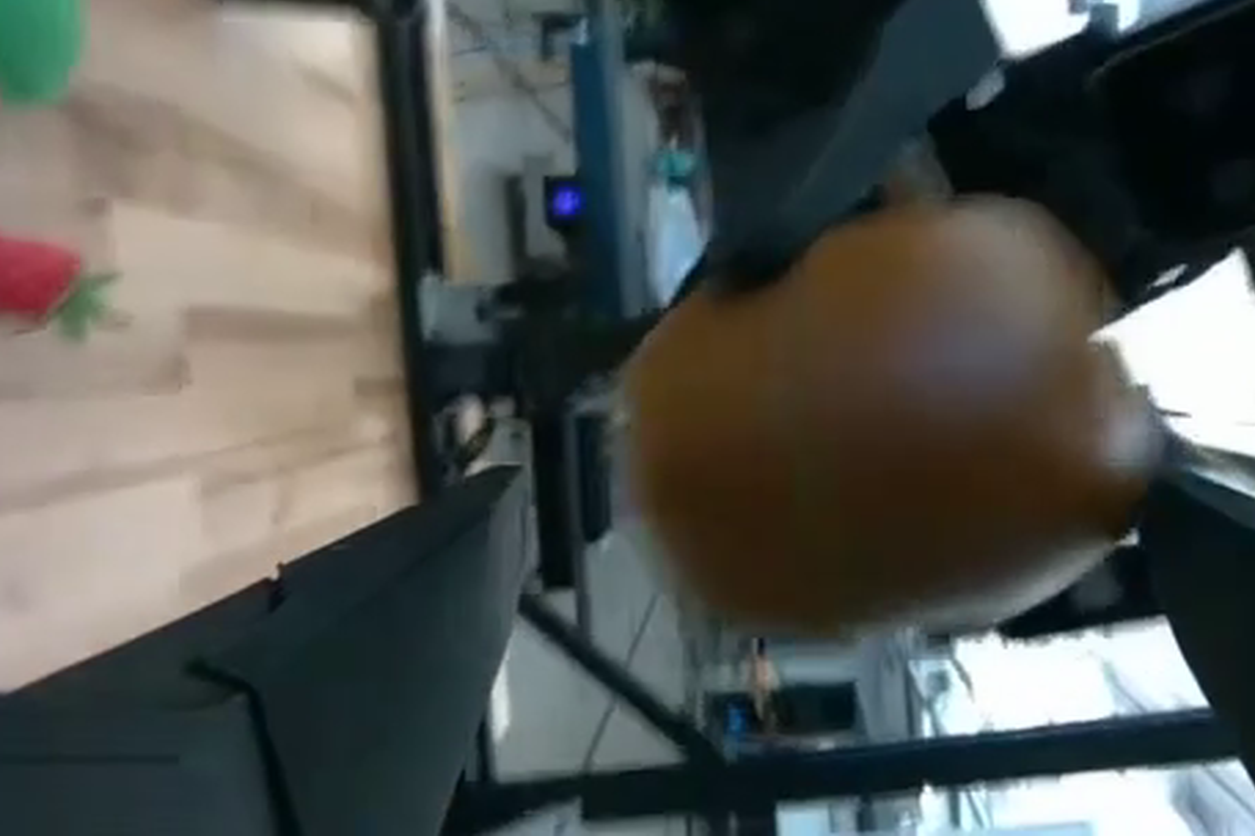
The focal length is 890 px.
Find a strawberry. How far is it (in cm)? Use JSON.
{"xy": [31, 284], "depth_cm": 33.0}
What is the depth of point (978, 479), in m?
0.092
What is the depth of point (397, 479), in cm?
69.0
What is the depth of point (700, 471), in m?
0.100
